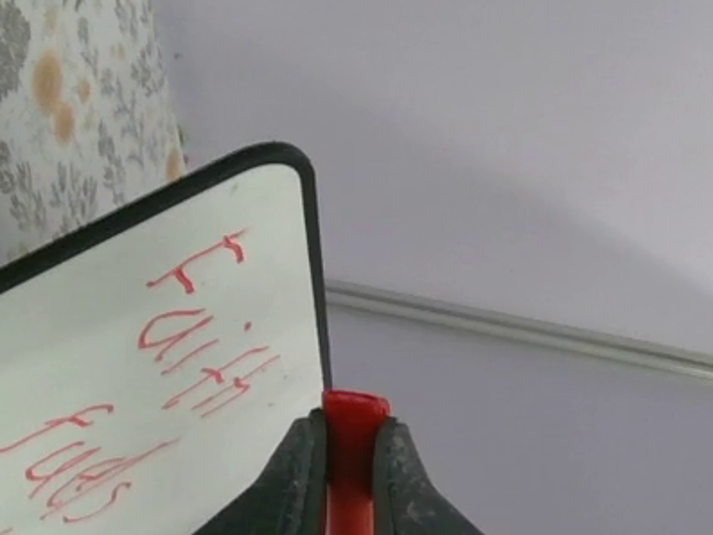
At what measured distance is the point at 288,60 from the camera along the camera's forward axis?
746 millimetres

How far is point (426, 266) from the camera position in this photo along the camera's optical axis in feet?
3.203

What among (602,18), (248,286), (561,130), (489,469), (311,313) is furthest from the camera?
(489,469)

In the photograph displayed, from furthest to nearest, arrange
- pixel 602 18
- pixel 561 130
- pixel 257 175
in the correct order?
pixel 561 130 > pixel 602 18 > pixel 257 175

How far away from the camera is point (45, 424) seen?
0.982 feet

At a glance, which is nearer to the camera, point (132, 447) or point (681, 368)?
point (132, 447)

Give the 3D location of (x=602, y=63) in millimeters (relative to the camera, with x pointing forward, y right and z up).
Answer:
(677, 211, 174)

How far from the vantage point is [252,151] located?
0.243 meters

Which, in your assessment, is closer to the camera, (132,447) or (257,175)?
(257,175)

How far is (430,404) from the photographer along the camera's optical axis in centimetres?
99.7

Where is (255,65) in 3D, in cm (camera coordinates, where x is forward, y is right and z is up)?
(76.0, -9.7, 19.3)

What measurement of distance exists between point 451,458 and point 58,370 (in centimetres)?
75.4

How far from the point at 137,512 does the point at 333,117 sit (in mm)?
468

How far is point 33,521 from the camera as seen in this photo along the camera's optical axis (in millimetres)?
370

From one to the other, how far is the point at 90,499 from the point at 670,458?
0.794 m

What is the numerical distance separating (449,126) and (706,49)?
0.781ft

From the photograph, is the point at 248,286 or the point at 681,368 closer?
the point at 248,286

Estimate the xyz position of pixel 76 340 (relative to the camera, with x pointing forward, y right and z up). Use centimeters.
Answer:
(26.3, -9.6, -2.5)

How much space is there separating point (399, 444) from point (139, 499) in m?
0.359

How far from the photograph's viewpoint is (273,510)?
89mm

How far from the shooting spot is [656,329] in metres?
0.983

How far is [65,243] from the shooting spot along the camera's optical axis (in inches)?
8.84

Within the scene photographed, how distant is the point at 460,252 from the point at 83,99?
0.488 metres
